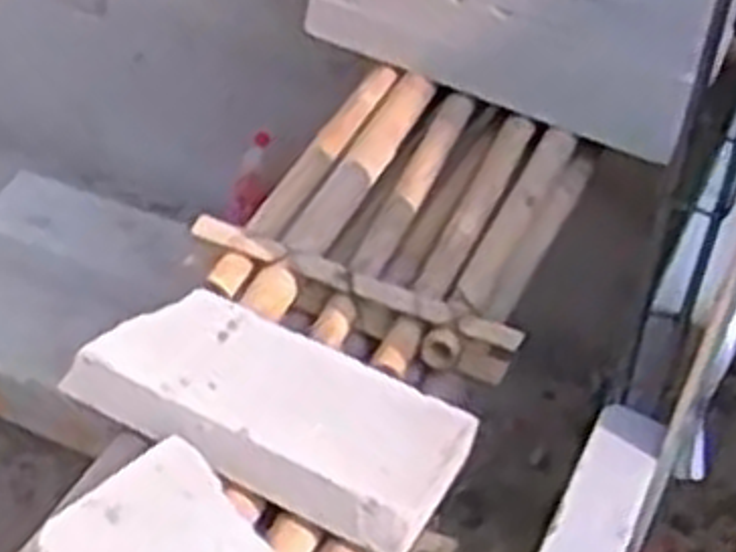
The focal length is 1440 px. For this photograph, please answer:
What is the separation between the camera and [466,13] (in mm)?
2210

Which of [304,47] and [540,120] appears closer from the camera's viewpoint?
[540,120]

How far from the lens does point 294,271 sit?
1861 millimetres

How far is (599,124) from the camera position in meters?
2.235

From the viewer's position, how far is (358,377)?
1.735m

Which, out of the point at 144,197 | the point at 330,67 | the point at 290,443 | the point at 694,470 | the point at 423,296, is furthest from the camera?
the point at 144,197

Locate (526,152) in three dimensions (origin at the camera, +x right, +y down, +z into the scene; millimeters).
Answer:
(240, -188, 2232)

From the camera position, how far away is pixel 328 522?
1597mm

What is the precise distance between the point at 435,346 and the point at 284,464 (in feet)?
1.126

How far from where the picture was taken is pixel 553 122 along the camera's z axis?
225.3cm

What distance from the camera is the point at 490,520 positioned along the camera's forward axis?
265.2 centimetres

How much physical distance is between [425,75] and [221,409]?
2.716 feet

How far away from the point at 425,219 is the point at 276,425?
2.067ft

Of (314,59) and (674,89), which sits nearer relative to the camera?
(674,89)

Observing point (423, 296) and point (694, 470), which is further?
point (694, 470)

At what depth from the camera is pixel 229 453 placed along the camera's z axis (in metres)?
1.618

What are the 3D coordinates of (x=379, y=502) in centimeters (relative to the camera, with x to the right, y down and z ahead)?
(1.1, 24.3, 156.6)

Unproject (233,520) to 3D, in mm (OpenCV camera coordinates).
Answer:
(-142, 259, 1526)

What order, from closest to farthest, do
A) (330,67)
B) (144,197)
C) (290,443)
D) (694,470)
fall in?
(290,443) → (694,470) → (330,67) → (144,197)

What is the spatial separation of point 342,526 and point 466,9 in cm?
93.7

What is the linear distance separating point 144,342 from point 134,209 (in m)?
1.301

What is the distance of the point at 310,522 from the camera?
5.284 ft

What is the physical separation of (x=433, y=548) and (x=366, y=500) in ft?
0.353
